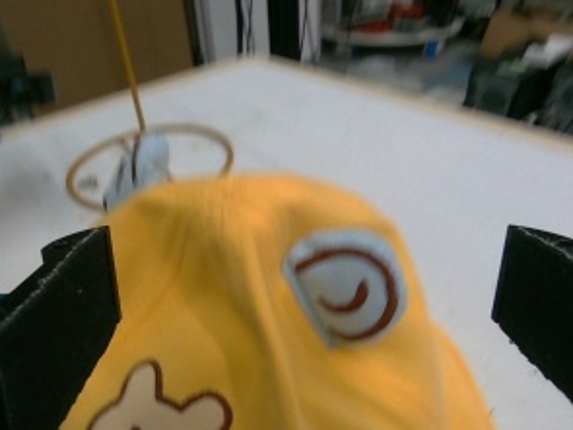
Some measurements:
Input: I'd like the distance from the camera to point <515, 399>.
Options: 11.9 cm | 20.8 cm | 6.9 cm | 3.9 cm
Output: 20.8 cm
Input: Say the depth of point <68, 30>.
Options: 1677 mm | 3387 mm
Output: 1677 mm
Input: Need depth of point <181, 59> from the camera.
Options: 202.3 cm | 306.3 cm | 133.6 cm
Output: 202.3 cm
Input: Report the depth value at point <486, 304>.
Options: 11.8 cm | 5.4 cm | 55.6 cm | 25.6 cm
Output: 25.6 cm
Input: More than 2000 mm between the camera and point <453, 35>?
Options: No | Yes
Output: Yes
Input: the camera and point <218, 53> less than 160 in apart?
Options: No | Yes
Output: Yes
